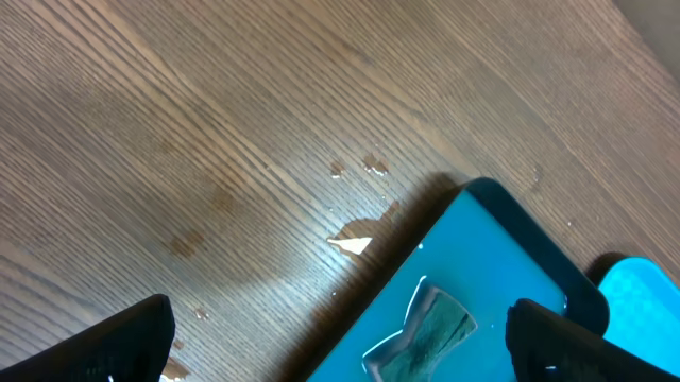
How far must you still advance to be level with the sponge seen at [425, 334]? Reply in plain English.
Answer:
That'd be 0.125 m.
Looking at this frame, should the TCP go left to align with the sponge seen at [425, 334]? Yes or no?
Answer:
no
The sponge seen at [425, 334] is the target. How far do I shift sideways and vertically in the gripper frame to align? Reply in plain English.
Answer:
It's 0.067 m right and 0.151 m down in the gripper's frame.
